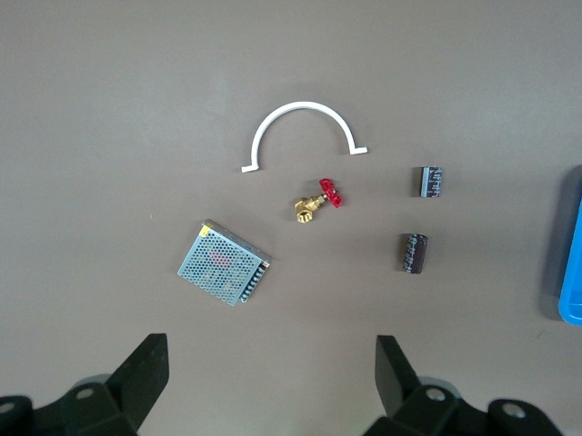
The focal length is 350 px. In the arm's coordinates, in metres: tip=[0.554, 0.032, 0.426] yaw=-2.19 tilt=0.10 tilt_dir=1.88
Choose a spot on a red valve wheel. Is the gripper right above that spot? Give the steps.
Red valve wheel: at (332, 194)
Spot straight below the gripper: (302, 219)
Gap right in the picture ≈ 0.048 m
Gap up in the picture ≈ 0.040 m
Picture right, in the arm's axes = (cos(yaw), sin(yaw)) = (cos(-2.19), sin(-2.19)) = (-0.580, -0.814)
Picture up, in the arm's axes = (-sin(yaw), cos(yaw)) = (0.814, -0.580)
Move = gap right · picture right + gap up · picture up = 0.048 · (-0.580, -0.814) + 0.040 · (0.814, -0.580) = (0.005, -0.062) m
Target = tip + move = (0.554, 0.032) + (0.005, -0.062) = (0.559, -0.030) m
Length of the move = √(0.005² + (-0.062)²) = 0.062 m
Lined up (within 0.02 m)? 0.062 ≥ 0.02, so no
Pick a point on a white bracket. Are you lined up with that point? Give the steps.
White bracket: at (300, 104)
Spot straight below the gripper: (302, 219)
Gap right in the picture ≈ -0.001 m
Gap up in the picture ≈ 0.176 m
Picture right, in the arm's axes = (cos(yaw), sin(yaw)) = (cos(-2.19), sin(-2.19)) = (-0.580, -0.814)
Picture up, in the arm's axes = (-sin(yaw), cos(yaw)) = (0.814, -0.580)
Move = gap right · picture right + gap up · picture up = -0.001 · (-0.580, -0.814) + 0.176 · (0.814, -0.580) = (0.144, -0.101) m
Target = tip + move = (0.554, 0.032) + (0.144, -0.101) = (0.698, -0.069) m
Length of the move = √(0.144² + (-0.101)²) = 0.176 m
Lined up (within 0.02 m)? 0.176 ≥ 0.02, so no
